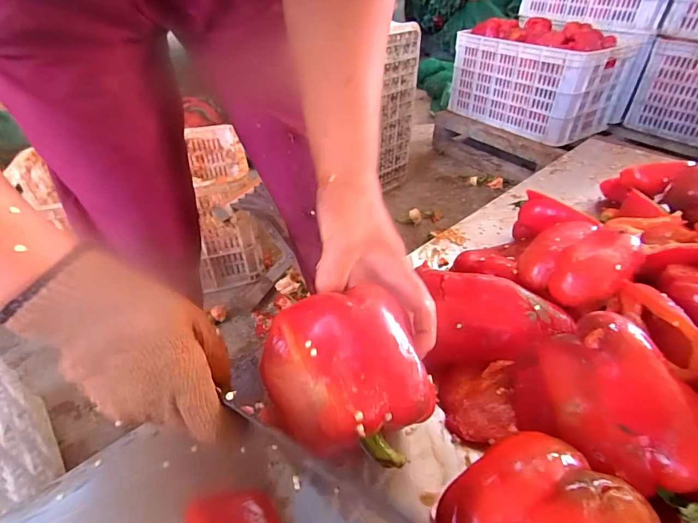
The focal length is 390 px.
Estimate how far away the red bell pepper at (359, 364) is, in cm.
25.1
